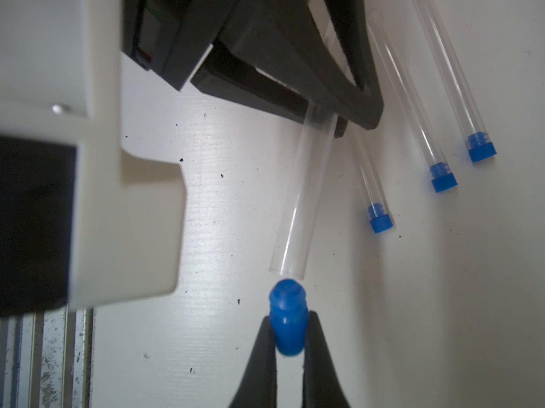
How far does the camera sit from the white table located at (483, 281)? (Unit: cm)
18.9 centimetres

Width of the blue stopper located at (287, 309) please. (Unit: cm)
1.4 centimetres

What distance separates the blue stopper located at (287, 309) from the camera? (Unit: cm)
8.0 centimetres

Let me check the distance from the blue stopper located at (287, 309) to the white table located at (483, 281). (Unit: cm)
19.8 centimetres

